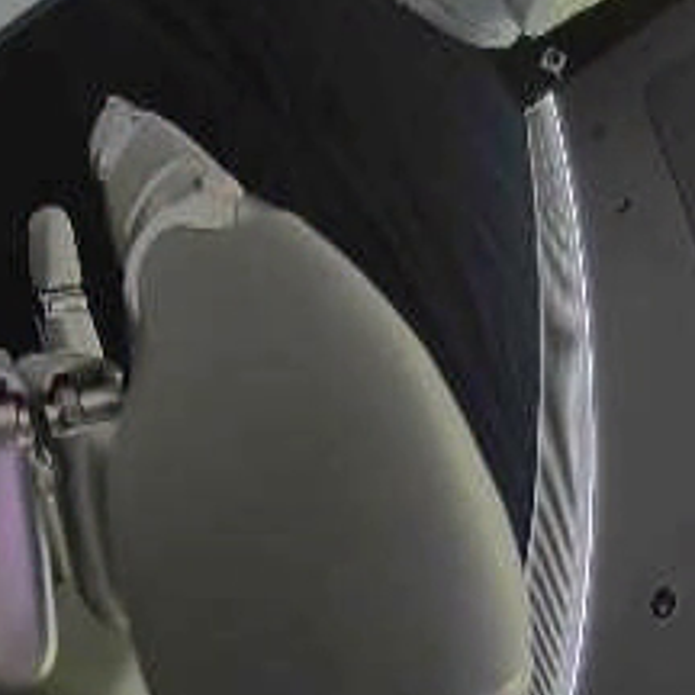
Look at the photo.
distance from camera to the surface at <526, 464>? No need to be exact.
About 158 cm.
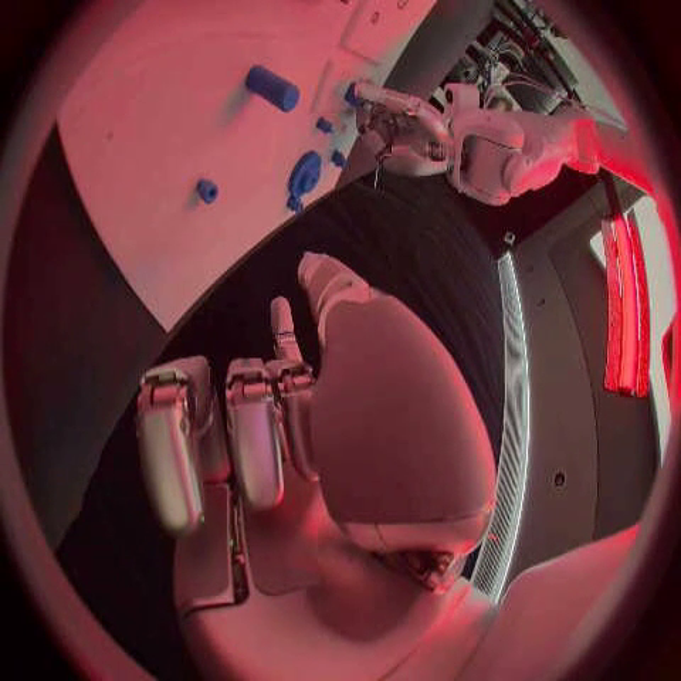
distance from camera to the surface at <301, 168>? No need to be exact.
About 21 cm.
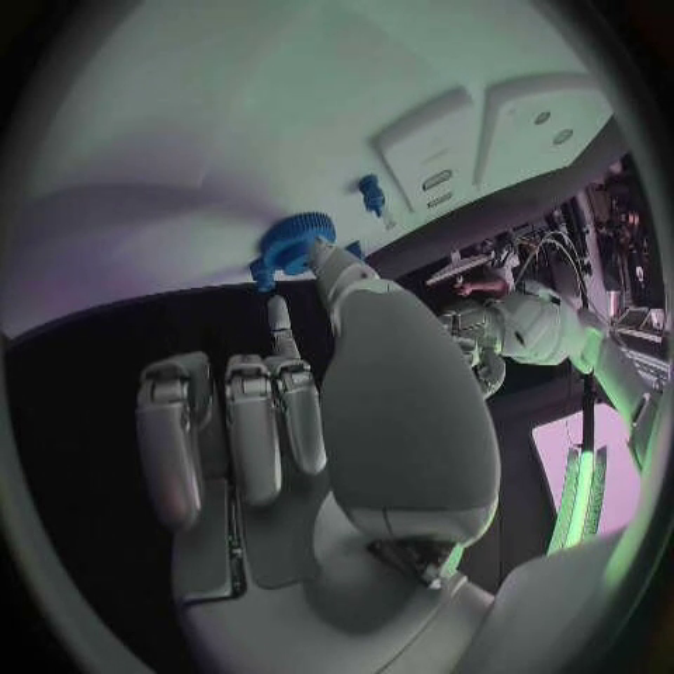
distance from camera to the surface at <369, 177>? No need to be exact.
About 10 cm.
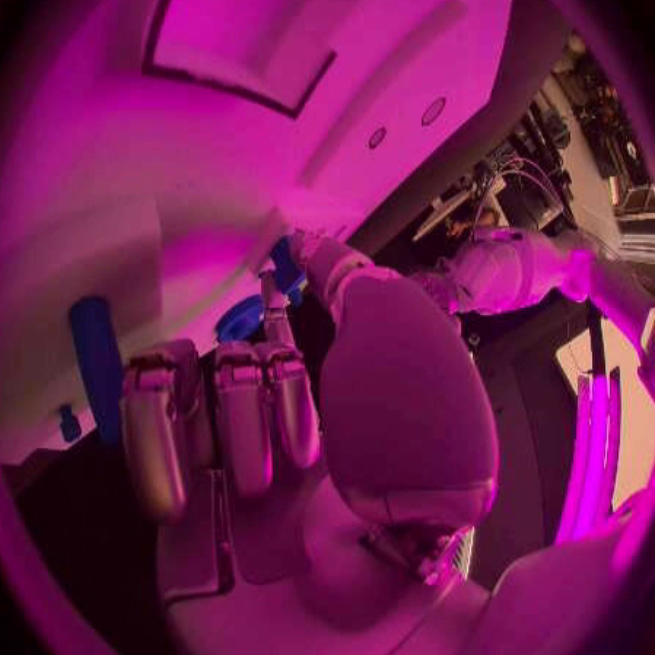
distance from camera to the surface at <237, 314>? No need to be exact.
About 18 cm.
